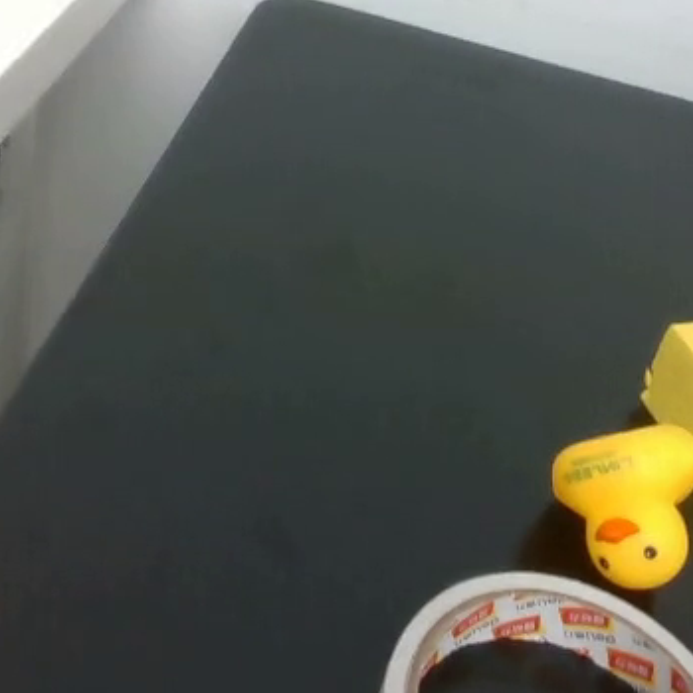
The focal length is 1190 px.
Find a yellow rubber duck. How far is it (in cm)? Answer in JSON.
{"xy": [626, 480], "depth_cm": 35.5}
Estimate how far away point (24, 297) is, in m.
0.81
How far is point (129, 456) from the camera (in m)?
0.36
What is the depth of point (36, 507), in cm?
33.2
